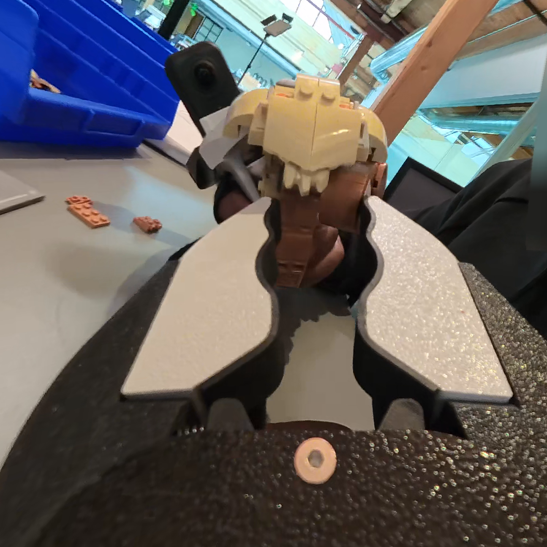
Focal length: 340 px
### how far the grey tabletop seen at <2, 284> from the brick-built model seen at <309, 143>
about 17.0 centimetres

### Compared with the grey tabletop seen at <2, 284>, is the brick-built model seen at <309, 143> closer to the camera?
yes

### Is the surface at <232, 274> farther from the camera than the surface at <182, 248>, or is it the other way around?
the surface at <182, 248>

### Which is nearer in depth, the surface at <4, 278> or the surface at <512, 45>?
the surface at <4, 278>

### What's the distance from my viewpoint to the surface at <525, 64>?
about 284.8 centimetres

### what's the gap in depth from the surface at <457, 294> to the surface at <357, 115>
about 3.4 centimetres

### The surface at <457, 294> to the surface at <4, 278>, how far?
about 21.2 centimetres

### Please estimate how far the surface at <525, 64> lies from the surface at <512, 45>.
about 54.6 centimetres

